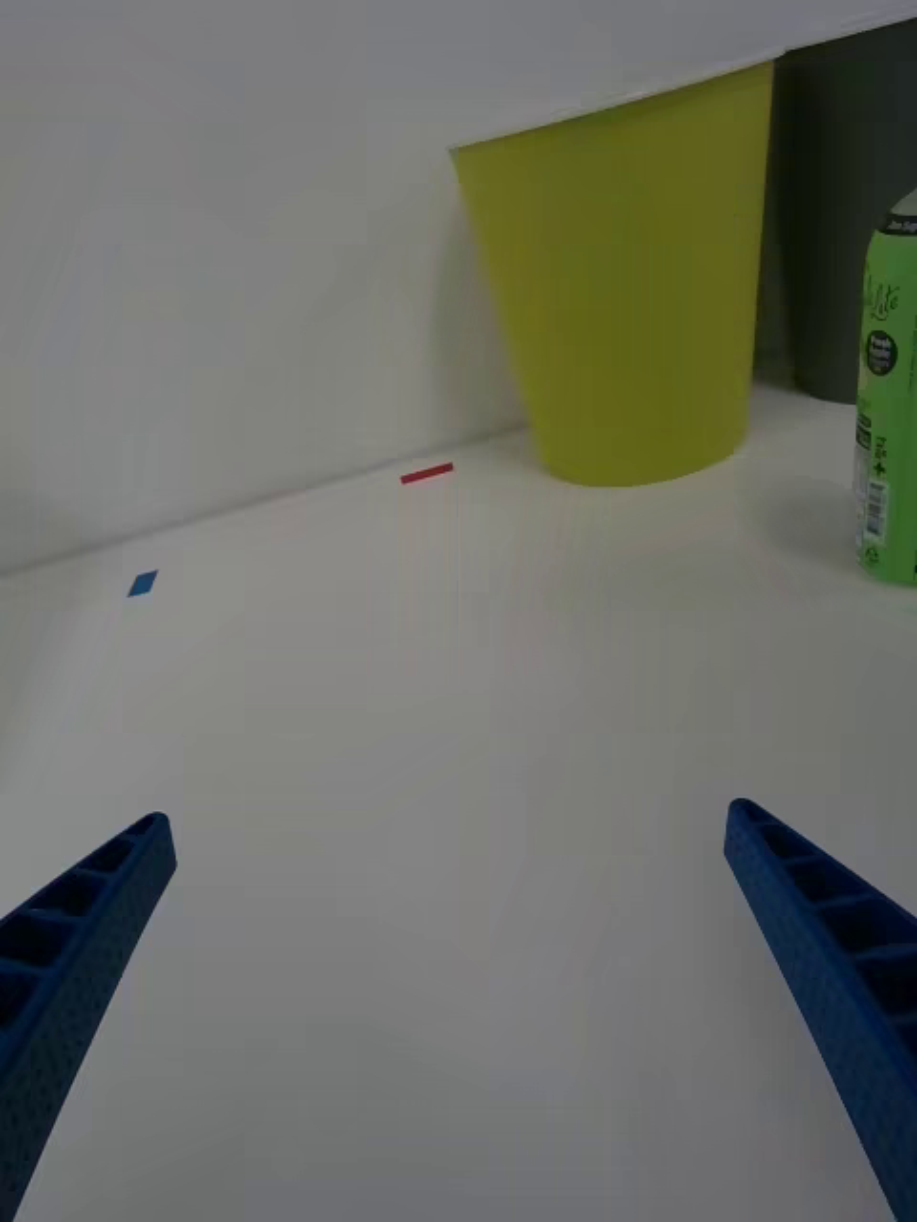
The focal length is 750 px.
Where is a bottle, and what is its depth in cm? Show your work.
Location: (887, 396)
Opposite edges: (885, 218), (885, 579)
Size in pixels = 579 - 218 = 361 px
Physical size ≈ 16.2 cm
Distance = focal length · physical size / size in pixels = 750 · 16.2 / 361 = 33.7 cm
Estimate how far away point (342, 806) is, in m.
0.33
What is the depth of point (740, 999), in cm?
21.4
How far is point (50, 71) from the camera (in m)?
0.51
